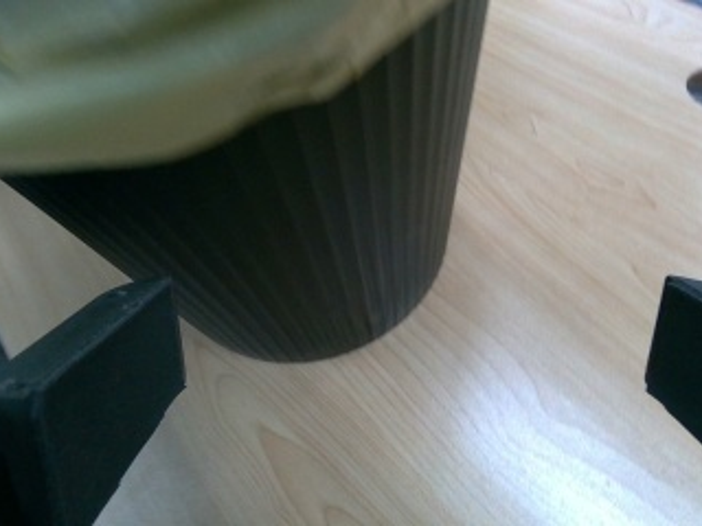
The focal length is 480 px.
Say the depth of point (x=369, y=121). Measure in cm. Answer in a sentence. The distance from the camera to point (x=369, y=121) is 15.0 cm.
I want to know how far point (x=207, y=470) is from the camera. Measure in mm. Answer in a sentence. From where the picture was taken, point (x=207, y=470) is about 265 mm away.
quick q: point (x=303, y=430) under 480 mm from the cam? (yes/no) yes
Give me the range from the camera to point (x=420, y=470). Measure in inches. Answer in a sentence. In camera coordinates, point (x=420, y=470) has a depth of 9.8 in.
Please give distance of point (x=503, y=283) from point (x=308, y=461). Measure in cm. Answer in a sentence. The distance of point (x=503, y=283) from point (x=308, y=461) is about 15.7 cm.
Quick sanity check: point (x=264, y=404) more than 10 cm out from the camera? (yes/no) yes
